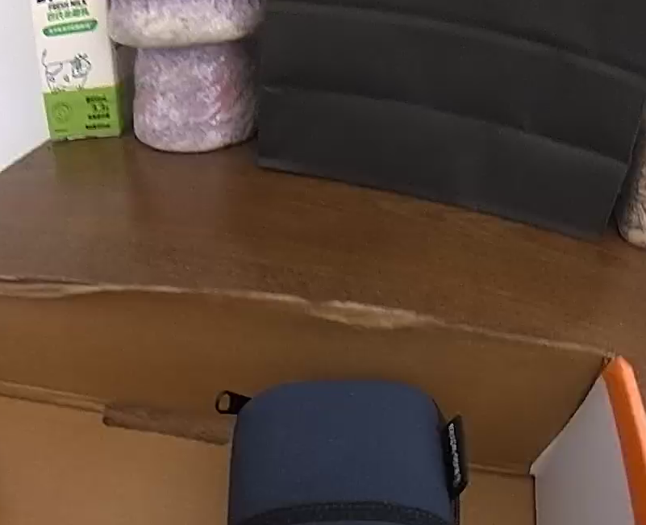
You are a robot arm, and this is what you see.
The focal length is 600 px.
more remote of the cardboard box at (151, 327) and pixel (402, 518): the cardboard box at (151, 327)
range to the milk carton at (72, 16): 45.2 cm
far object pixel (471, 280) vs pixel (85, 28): pixel (85, 28)
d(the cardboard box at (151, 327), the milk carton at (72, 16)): 37.3 cm
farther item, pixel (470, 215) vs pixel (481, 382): pixel (470, 215)
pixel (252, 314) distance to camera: 20.0 cm
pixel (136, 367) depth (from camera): 22.5 cm
